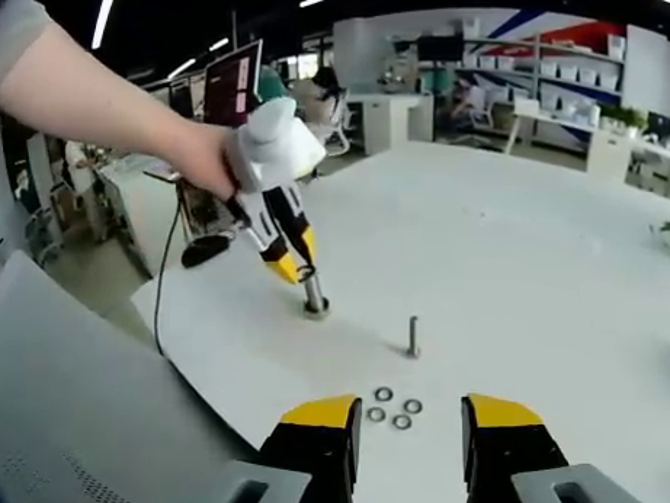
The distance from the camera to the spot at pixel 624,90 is 251 cm.
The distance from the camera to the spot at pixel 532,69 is 351 cm.
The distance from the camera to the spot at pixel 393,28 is 468 cm.
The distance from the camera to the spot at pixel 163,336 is 41 cm.
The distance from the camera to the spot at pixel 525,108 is 213 cm.
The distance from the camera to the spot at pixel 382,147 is 351 cm.
